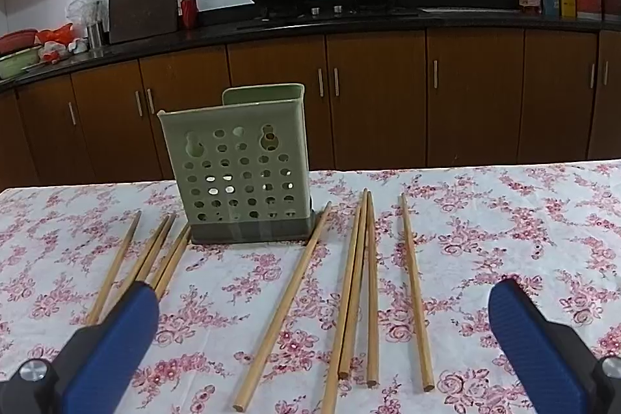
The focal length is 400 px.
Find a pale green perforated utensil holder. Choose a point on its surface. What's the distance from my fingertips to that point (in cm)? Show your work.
Where the fingertips would meet: pixel (328, 285), depth: about 12.9 cm
Pale green perforated utensil holder: pixel (242, 167), depth: about 35.6 cm
Forward = object depth - fingertip depth = 35.6 - 12.9 = 22.7 cm
Right of the fingertips: about -7.5 cm
Down from the fingertips: about -4.3 cm
Total distance = sqrt(forward^2 + right^2 + down^2) = sqrt(22.7^2 + (-7.5)^2 + (-4.3)^2) = 24.3 cm
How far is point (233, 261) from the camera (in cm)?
36.2
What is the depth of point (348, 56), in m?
1.424
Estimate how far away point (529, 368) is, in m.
0.082
